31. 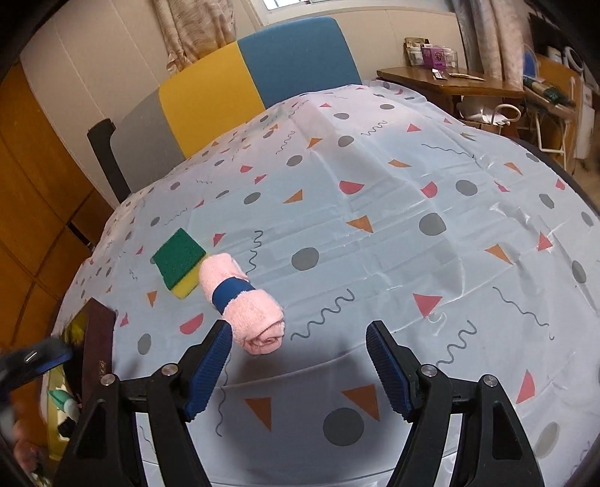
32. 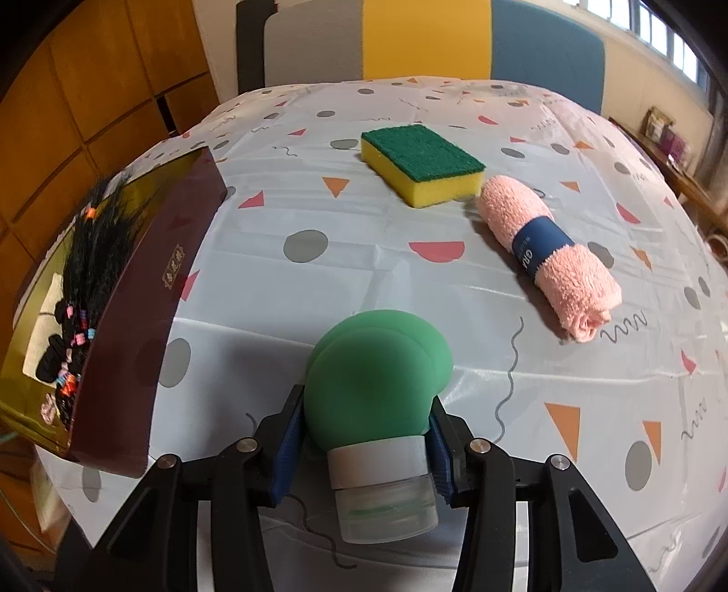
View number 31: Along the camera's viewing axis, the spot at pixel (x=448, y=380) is 6 centimetres out.
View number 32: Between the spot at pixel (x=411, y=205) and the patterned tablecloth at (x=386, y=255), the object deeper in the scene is the spot at pixel (x=411, y=205).
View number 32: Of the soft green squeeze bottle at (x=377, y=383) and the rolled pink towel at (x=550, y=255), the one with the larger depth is the rolled pink towel.
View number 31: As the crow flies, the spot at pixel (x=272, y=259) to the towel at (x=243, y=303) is 8 centimetres.
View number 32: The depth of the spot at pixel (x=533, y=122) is 30 centimetres.
